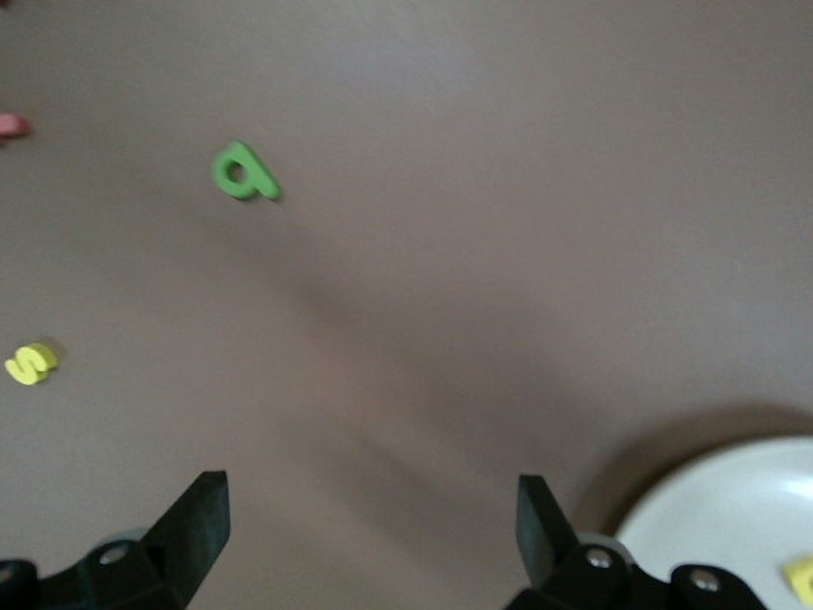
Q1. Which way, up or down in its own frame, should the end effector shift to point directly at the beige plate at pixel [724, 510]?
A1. down

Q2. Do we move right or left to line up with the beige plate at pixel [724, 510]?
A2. right

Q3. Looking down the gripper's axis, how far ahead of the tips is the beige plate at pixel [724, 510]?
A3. 4.1 in

